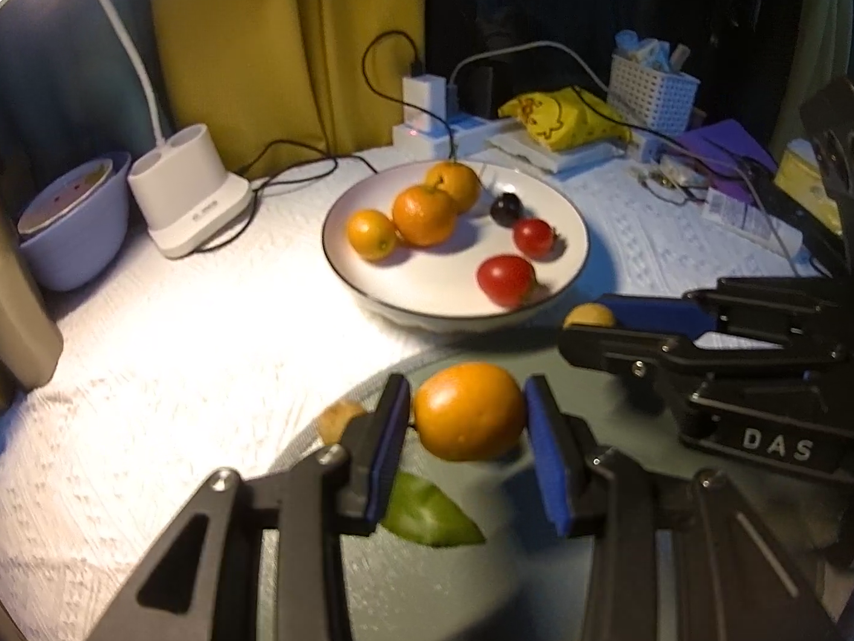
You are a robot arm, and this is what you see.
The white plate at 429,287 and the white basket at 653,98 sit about 38.3 cm from each other.
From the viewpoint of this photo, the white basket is 37.3 cm away.
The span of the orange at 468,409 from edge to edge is 3.5 cm.
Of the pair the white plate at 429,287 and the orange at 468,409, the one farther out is the white plate.
